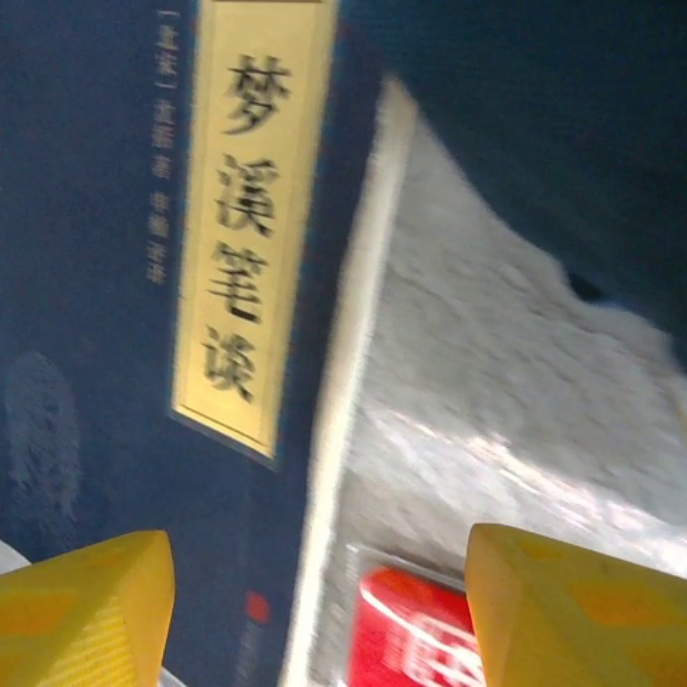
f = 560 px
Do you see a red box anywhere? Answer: Yes.
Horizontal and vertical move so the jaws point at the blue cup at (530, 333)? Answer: No blue cup in view, so I can't say.
